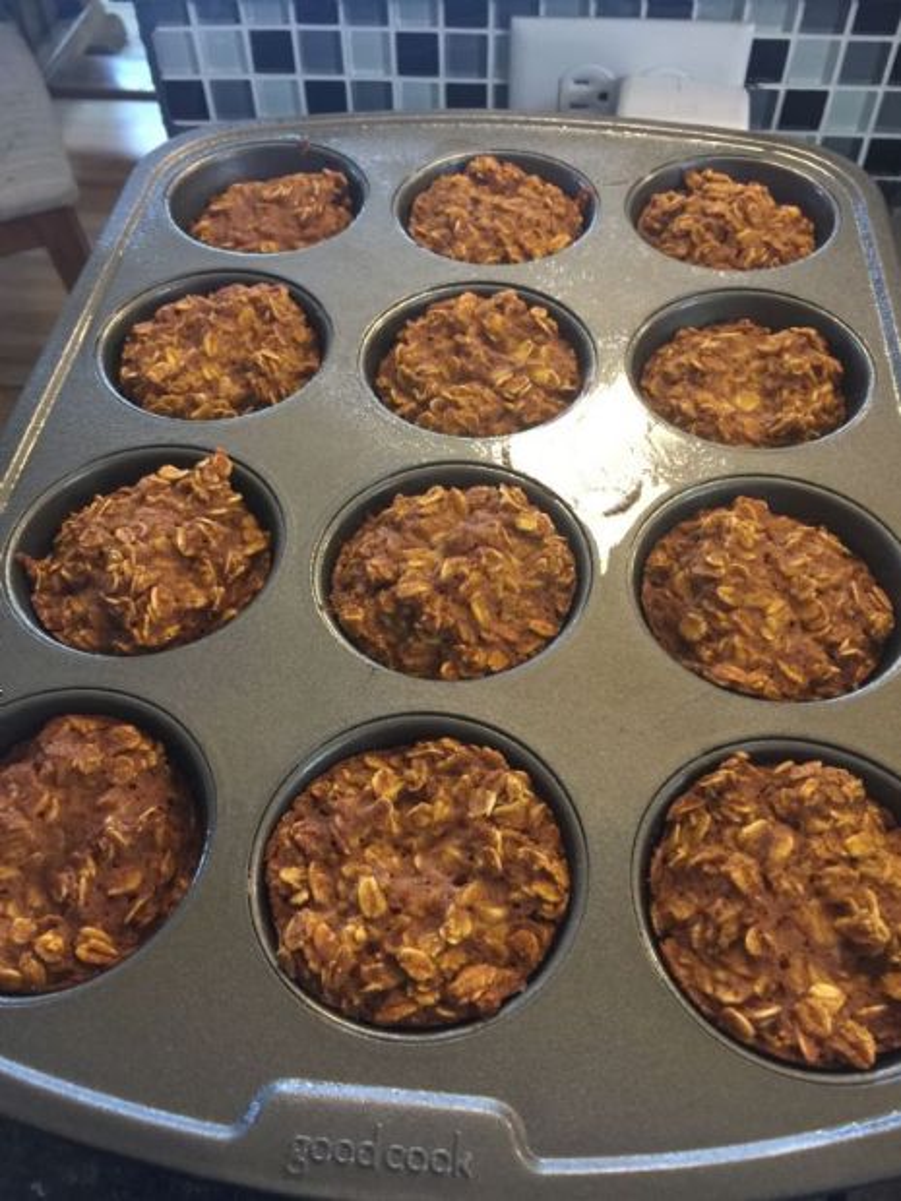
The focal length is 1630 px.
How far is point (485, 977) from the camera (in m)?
0.32
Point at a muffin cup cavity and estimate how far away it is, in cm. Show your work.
Pixel: (390, 740)
Opposite edges: (270, 806), (584, 903)
Size in pixels = √((584 − 270)² + (903 − 806)²) = 329 px
Actual size ≈ 7.0 cm
Depth = focal length × actual size / size in pixels = 1630 × 7.0 / 329 = 34.7 cm
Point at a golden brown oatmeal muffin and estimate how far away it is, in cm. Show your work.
Pixel: (417, 886)
Opposite edges: (278, 932), (557, 835)
Size in pixels = √((557 − 278)² + (932 − 835)²) = 295 px
Actual size ≈ 6.1 cm
Depth = focal length × actual size / size in pixels = 1630 × 6.1 / 295 = 33.7 cm
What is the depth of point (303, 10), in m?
0.51
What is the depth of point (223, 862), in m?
0.33
